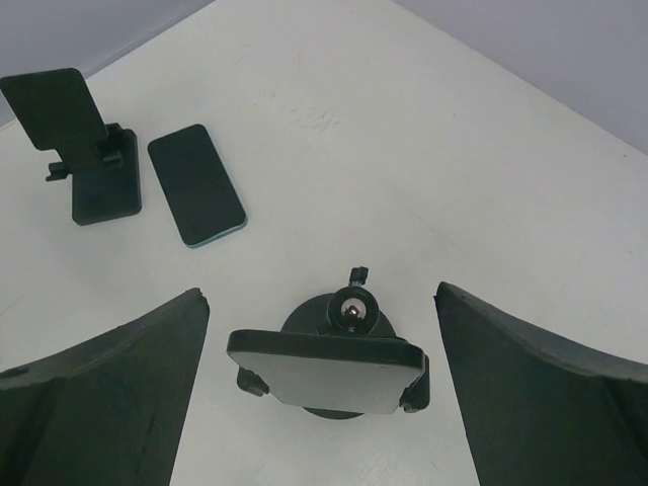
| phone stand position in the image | (352, 308) |
